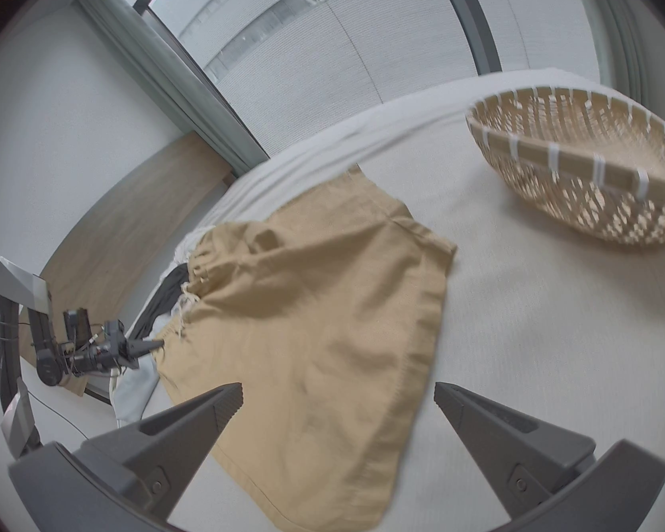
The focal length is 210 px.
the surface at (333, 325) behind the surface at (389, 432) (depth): 8.5 cm
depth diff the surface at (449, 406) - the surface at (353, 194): -24.9 cm
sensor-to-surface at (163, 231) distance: 85.8 cm
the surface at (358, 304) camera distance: 18.3 cm
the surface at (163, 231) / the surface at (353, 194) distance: 103.1 cm
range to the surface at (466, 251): 15.6 cm
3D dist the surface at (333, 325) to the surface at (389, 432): 10.3 cm
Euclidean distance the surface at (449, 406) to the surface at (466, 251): 13.1 cm
